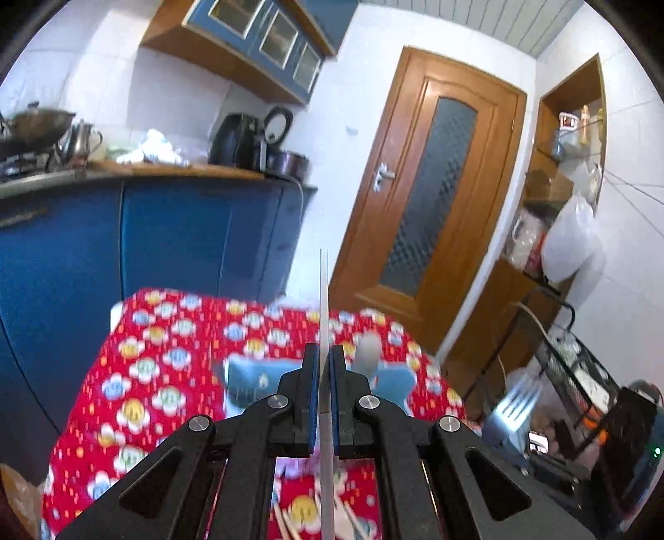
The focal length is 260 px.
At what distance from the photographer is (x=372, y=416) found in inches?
2.92

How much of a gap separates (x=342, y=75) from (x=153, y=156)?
1.377 meters

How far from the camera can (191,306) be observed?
0.413 m

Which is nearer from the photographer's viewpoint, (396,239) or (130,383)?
(130,383)

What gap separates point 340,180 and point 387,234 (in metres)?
0.438

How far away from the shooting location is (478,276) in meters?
1.397

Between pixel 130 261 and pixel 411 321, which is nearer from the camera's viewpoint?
pixel 130 261

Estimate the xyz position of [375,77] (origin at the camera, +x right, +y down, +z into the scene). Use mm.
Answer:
(309, -1308, 1207)

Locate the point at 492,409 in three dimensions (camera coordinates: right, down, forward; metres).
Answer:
(0.406, 0.305, 0.477)

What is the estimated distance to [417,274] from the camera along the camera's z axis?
152.1cm

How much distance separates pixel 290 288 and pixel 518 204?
1.595 meters

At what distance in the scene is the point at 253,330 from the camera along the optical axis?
1.358ft

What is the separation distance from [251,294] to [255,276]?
0.354 feet

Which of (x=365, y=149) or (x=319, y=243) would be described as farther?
(x=319, y=243)

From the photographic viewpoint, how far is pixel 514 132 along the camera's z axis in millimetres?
1047

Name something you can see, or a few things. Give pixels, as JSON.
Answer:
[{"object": "chopstick", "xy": [324, 299]}]

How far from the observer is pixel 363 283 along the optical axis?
1624 mm

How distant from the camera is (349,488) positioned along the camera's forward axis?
205 mm
